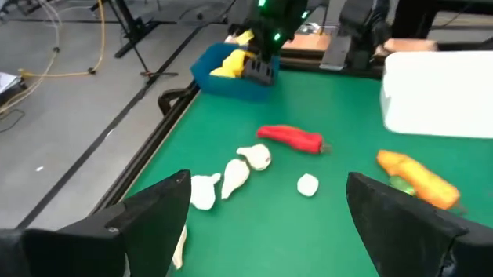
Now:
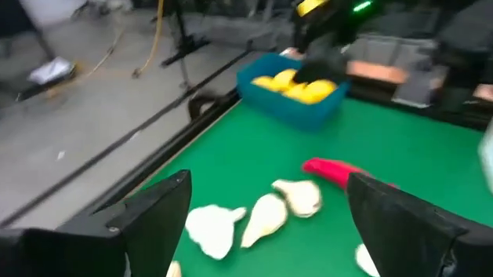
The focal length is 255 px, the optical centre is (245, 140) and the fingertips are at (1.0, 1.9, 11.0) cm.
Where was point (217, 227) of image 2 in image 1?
[201, 189]
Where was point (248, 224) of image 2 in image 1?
[223, 183]
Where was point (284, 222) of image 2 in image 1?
[248, 176]
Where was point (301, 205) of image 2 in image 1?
[257, 162]
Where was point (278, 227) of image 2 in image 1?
[244, 180]
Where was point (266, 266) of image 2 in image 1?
[240, 207]
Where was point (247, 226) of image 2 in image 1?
[223, 184]
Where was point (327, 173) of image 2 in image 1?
[273, 135]
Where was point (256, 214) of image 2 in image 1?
[227, 175]
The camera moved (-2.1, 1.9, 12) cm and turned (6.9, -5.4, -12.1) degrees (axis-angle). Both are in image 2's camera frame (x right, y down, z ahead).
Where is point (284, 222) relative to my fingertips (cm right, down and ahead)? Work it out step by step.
In image 1: (248, 176)
Lens distortion: small
Corrected for the turn = (248, 176) rotated by (-6.9, 5.4, 12.1) degrees = (261, 210)
Disparity in x = 261 - 284 = -23 px
Pixels from centre = 261 - 245 = 16 px
Depth = (focal length · move right - pixels from centre · move ahead) / disparity = (255 · (-2.1) - 16 · 12) / (-23) = (-535.5 - 192) / (-23) = -727.5 / (-23) = 31.6 cm
Right of the camera = (x - centre x) · depth / focal length = (284 - 245) · 31.6 / 255 = 4.8 cm
Down from the camera = (y - centre y) · depth / focal length = (222 - 140) · 31.6 / 255 = 10.2 cm
Offset = (right, down, depth) - fingertips = (4.8, 10.2, 31.6) - (1.0, 1.9, 11.0) = (3.8, 8.3, 20.6) cm
If I closed now, would that point be between the fingertips? no
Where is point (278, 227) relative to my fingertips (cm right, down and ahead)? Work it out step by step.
In image 1: (244, 180)
Lens distortion: small
Corrected for the turn = (244, 180) rotated by (-6.9, 5.4, 12.1) degrees = (256, 214)
Disparity in x = 256 - 278 = -22 px
Pixels from centre = 256 - 245 = 11 px
Depth = (focal length · move right - pixels from centre · move ahead) / disparity = (255 · (-2.1) - 11 · 12) / (-22) = (-535.5 - 132) / (-22) = -667.5 / (-22) = 30.3 cm
Right of the camera = (x - centre x) · depth / focal length = (278 - 245) · 30.3 / 255 = 3.9 cm
Down from the camera = (y - centre y) · depth / focal length = (227 - 140) · 30.3 / 255 = 10.3 cm
Offset = (right, down, depth) - fingertips = (3.9, 10.3, 30.3) - (1.0, 1.9, 11.0) = (2.9, 8.4, 19.3) cm
If I closed now, would that point be between the fingertips? no
